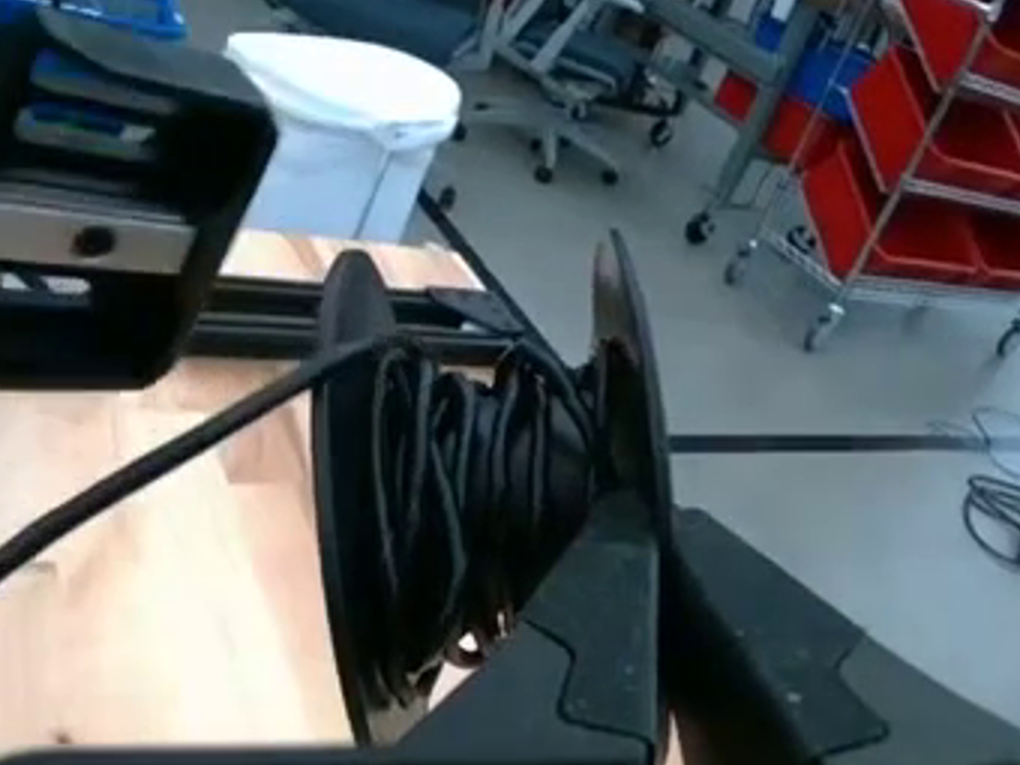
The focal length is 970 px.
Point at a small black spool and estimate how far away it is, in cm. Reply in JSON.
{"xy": [628, 457], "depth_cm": 11.4}
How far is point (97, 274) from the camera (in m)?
0.16
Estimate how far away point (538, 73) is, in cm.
344.6
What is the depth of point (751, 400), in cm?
262.2
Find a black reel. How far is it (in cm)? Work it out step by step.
Location: (466, 466)
Edges: (315, 502), (668, 474)
Span in the image = sqrt((668 - 315)^2 + (502 - 474)^2) = 354 px
Real span: about 4.0 cm
Distance from the camera = focal length * real span / span in the image = 970 * 4.0 / 354 = 11.0 cm
